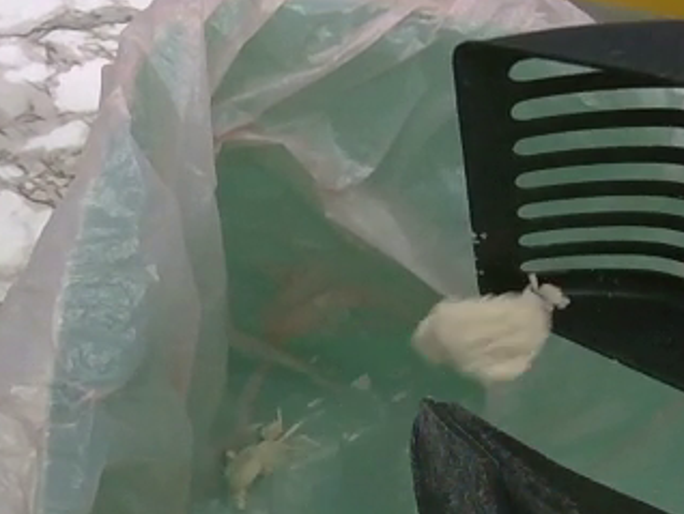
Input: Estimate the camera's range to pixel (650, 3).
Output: 20.9 in
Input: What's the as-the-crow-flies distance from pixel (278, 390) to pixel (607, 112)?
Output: 11.0 in
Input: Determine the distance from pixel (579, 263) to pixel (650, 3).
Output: 13.5 in
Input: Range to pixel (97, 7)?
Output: 21.5 in
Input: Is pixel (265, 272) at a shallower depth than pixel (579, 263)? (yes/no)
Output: no
